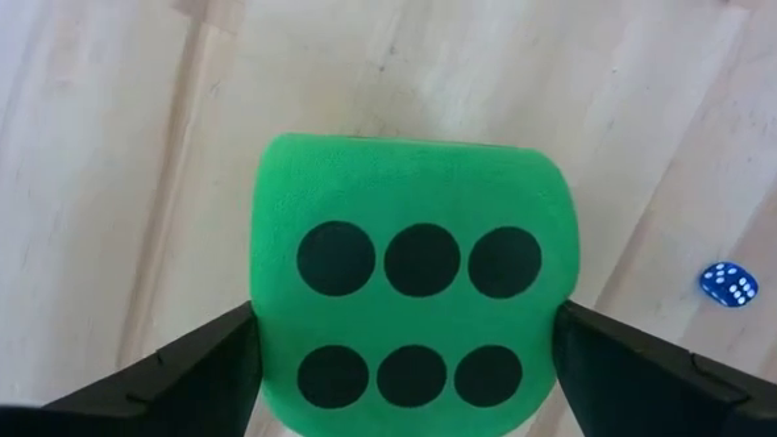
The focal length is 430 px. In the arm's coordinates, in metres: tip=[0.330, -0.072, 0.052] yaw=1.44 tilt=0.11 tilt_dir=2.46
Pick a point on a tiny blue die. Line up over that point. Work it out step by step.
Tiny blue die: pixel (728, 283)
Spot straight below the gripper: (410, 314)
Error right in the image ≈ 0.144 m
Error up in the image ≈ -0.017 m (measured in the arm's xy plane; from this camera angle, the point appears above the landing spot)
Image right, in the arm's axes = (cos(yaw), sin(yaw)) = (cos(1.44), sin(1.44)) = (0.130, 0.991)
Image up, in the arm's axes = (-sin(yaw), cos(yaw)) = (-0.991, 0.130)
Move = error right × image right + error up × image up = 0.144 × (0.130, 0.991) + (-0.017) × (-0.991, 0.130) = (0.036, 0.140) m
New position = tip + move = (0.330, -0.072) + (0.036, 0.140) = (0.366, 0.068) m
Length of the move = √(0.036² + 0.140²) = 0.145 m
Lined up before the move (within 0.02 m)? 0.145 ≥ 0.02, so no
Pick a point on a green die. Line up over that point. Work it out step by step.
Green die: pixel (415, 232)
Spot straight below the gripper: (410, 314)
Error right in the image ≈ -0.001 m
Error up in the image ≈ 0.025 m
Image right, in the arm's axes = (cos(yaw), sin(yaw)) = (cos(1.44), sin(1.44)) = (0.130, 0.991)
Image up, in the arm's axes = (-sin(yaw), cos(yaw)) = (-0.991, 0.130)
Move = error right × image right + error up × image up = -0.001 × (0.130, 0.991) + 0.025 × (-0.991, 0.130) = (-0.025, 0.002) m
New position = tip + move = (0.330, -0.072) + (-0.025, 0.002) = (0.305, -0.070) m
Length of the move = √((-0.025)² + 0.002²) = 0.025 m
Lined up before the move (within 0.02 m)? 0.025 ≥ 0.02, so no
